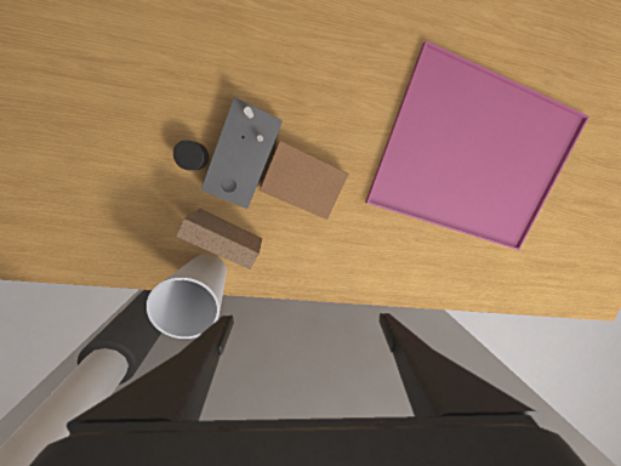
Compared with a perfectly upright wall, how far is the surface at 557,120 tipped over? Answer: 90 deg.
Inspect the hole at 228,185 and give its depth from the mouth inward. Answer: 0.7 cm.
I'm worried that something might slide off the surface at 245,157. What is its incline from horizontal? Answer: 0 deg.
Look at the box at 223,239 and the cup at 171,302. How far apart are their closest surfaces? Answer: 2.6 cm.
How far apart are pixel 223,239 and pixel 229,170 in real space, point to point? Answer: 9.8 cm.
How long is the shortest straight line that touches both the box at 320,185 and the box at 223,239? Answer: 7.0 cm.
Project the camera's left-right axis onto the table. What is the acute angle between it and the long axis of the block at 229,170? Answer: 66 deg.
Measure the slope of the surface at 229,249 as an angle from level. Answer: 1 deg.
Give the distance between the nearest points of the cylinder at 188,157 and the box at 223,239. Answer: 5.6 cm.
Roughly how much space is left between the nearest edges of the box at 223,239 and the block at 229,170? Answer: 3.2 cm.
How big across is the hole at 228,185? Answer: 2.1 cm.
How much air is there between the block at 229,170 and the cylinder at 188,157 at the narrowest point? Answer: 0.9 cm.
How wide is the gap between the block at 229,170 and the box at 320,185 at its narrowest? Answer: 0.6 cm.
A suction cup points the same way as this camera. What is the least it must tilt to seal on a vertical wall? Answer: 73 deg.
